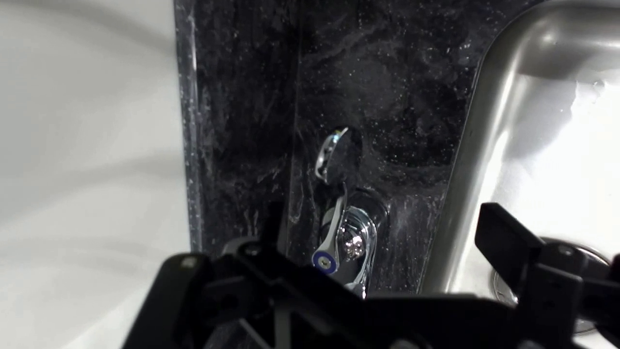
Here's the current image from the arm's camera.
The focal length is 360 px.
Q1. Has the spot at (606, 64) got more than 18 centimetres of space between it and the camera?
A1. yep

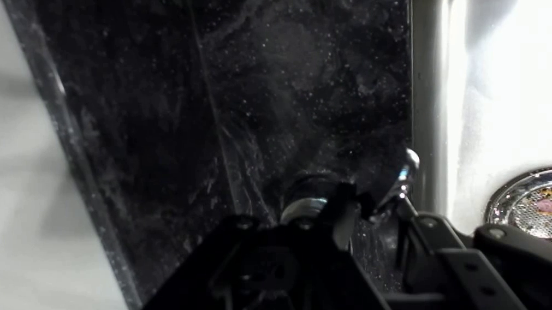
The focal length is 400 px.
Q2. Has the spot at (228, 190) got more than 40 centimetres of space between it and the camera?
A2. nope

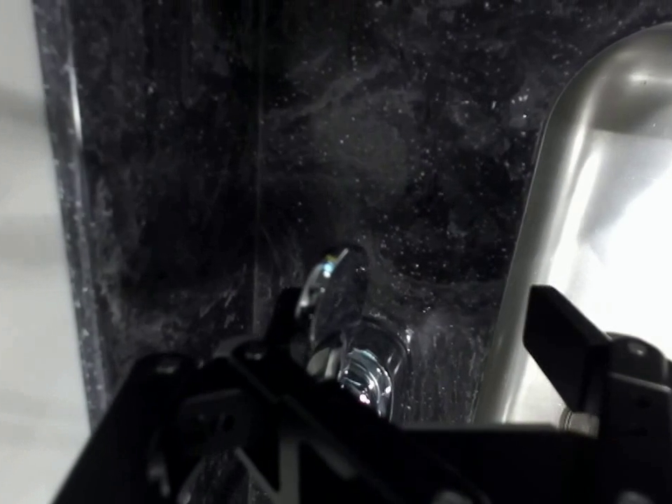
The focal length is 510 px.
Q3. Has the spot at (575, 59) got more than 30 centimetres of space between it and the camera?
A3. nope

